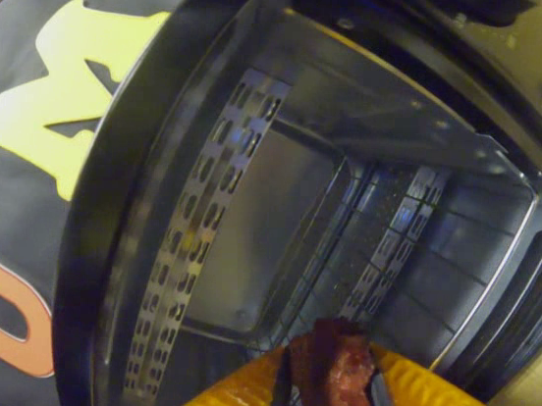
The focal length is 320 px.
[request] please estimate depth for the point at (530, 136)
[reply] 8.1 cm
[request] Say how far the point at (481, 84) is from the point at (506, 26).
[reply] 2.8 cm
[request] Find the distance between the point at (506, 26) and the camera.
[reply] 6.3 cm
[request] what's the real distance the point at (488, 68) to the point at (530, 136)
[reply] 3.6 cm
